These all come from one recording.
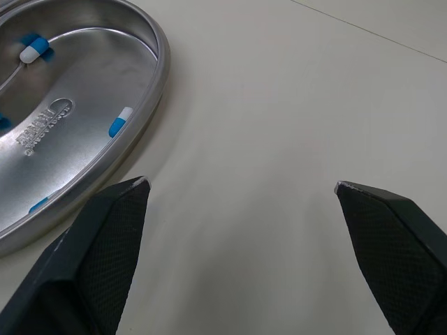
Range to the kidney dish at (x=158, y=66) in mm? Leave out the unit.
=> 144
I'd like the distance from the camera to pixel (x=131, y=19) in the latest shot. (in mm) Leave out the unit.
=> 174
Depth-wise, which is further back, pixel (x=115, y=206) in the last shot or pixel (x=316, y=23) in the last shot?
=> pixel (x=316, y=23) in the last shot
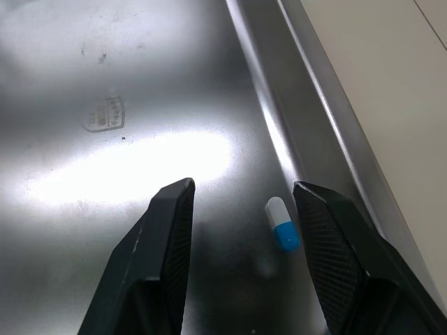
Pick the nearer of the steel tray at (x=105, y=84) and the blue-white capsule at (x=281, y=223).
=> blue-white capsule
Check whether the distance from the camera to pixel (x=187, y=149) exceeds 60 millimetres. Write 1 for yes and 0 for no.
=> 1
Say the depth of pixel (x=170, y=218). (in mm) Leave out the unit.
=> 71
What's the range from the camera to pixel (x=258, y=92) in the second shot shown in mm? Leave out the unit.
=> 146
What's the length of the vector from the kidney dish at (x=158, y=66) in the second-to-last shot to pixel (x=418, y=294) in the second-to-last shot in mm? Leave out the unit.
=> 141
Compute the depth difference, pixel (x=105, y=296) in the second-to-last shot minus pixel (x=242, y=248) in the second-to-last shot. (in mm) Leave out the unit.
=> -57
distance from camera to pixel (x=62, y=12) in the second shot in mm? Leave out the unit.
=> 171
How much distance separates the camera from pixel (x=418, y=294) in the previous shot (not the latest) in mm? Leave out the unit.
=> 61
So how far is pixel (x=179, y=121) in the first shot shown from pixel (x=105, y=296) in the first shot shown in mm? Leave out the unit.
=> 106
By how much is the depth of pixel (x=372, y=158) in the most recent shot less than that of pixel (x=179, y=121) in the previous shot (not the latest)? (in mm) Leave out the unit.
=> 43
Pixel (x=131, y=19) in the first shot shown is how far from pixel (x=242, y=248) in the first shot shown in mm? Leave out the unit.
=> 158
